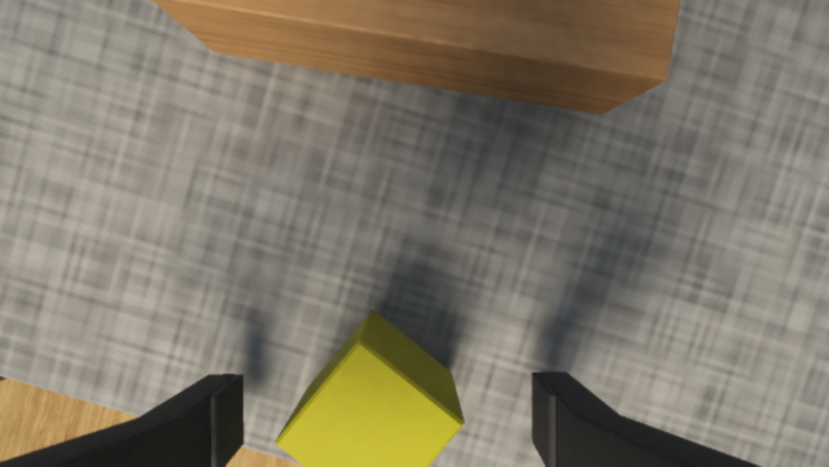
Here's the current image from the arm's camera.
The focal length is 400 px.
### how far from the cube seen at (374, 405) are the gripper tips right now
approximately 2.3 centimetres

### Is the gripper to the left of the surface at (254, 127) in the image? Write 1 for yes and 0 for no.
0

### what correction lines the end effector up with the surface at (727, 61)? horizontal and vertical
right 11.6 centimetres and up 11.4 centimetres

